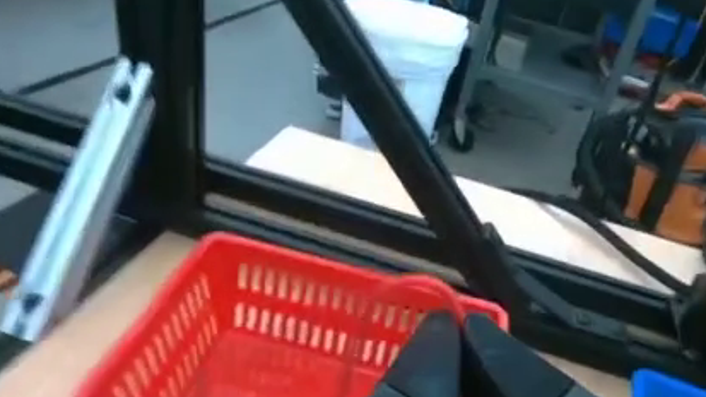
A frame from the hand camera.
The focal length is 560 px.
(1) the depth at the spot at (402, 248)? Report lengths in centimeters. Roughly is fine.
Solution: It's about 37cm away.
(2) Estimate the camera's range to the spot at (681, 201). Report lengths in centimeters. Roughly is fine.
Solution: Depth: 168cm.
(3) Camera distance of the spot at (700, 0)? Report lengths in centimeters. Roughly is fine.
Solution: Roughly 347cm from the viewpoint.
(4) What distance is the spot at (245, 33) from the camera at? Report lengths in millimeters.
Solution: Around 3070mm.
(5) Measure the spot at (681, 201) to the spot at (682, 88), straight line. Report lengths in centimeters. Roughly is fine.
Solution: Just about 217cm.
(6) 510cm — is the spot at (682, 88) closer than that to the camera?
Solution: yep
